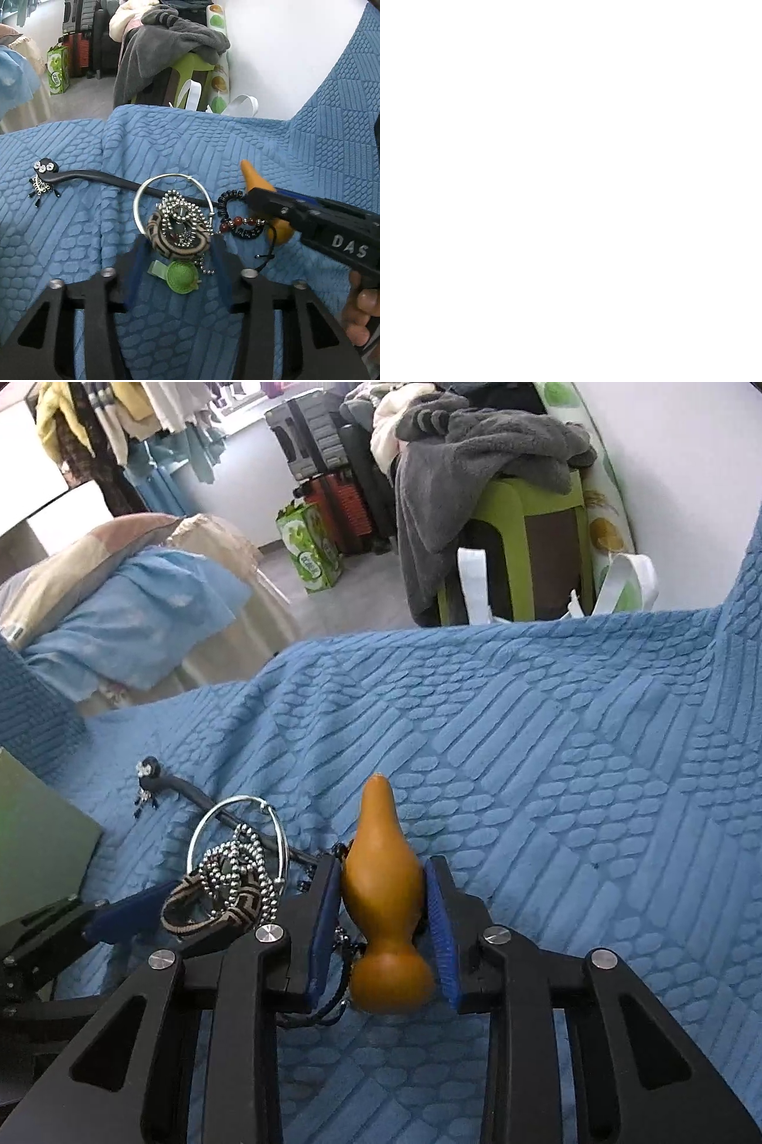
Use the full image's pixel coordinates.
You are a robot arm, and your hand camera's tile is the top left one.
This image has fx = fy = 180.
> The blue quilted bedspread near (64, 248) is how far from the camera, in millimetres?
The depth is 102 mm.
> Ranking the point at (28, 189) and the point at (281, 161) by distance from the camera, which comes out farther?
The point at (281, 161), by depth.
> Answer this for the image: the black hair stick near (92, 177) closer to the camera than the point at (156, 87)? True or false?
true
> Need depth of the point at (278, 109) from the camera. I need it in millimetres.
476 mm, roughly.
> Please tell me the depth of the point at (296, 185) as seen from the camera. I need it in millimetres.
239 mm from the camera.
